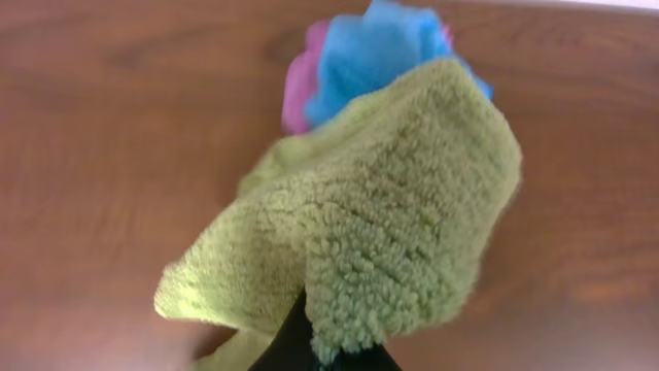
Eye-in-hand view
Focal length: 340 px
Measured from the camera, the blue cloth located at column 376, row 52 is 27 centimeters away.
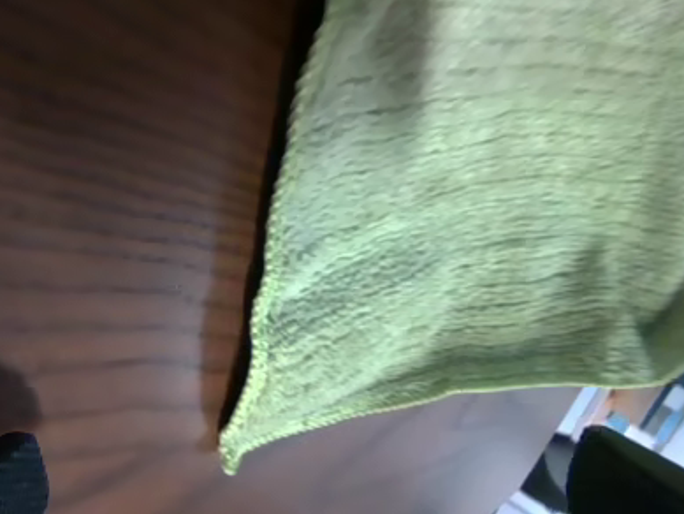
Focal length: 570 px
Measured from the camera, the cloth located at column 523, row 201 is 19 centimeters away.
